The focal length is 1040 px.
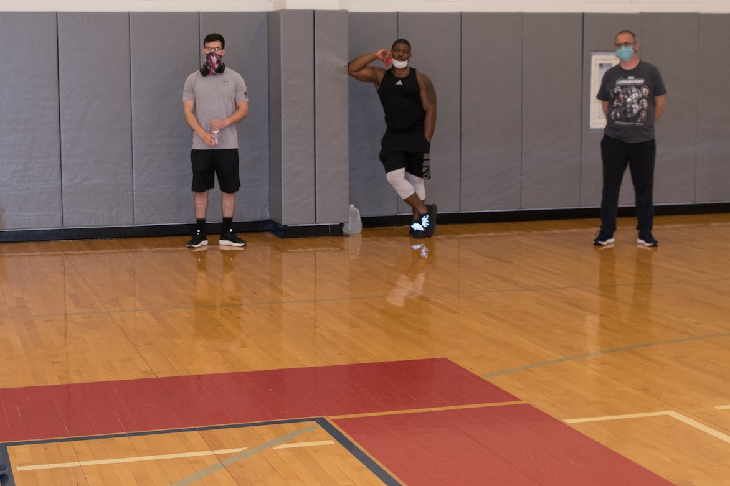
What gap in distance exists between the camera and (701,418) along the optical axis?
16.2 feet

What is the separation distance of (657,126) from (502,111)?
1.87m

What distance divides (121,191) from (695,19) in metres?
6.82

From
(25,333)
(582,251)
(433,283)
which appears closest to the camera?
(25,333)

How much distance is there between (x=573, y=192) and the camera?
12.0 metres

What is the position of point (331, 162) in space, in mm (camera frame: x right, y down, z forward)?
(-342, -818, 10587)

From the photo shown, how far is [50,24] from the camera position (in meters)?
10.0

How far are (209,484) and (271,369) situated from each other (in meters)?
1.65

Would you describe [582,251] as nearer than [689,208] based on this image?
Yes

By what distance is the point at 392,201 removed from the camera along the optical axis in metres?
11.3

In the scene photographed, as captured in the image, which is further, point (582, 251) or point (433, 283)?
point (582, 251)

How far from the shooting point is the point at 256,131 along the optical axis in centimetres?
1085

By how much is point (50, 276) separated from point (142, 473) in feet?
15.1

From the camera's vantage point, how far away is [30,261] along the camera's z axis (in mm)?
9088

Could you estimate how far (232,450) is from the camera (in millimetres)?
4411

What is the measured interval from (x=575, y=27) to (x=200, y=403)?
26.5 feet

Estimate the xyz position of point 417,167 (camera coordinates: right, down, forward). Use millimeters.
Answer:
(514, -752, 10350)

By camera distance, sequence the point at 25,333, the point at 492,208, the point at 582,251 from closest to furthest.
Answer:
the point at 25,333 < the point at 582,251 < the point at 492,208

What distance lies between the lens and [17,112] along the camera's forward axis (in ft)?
33.0

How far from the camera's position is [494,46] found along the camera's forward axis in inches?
453

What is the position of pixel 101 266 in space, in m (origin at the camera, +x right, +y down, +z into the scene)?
(-2.28, 0.21, 8.88)

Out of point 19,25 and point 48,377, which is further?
point 19,25

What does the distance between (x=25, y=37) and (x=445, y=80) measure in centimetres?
442
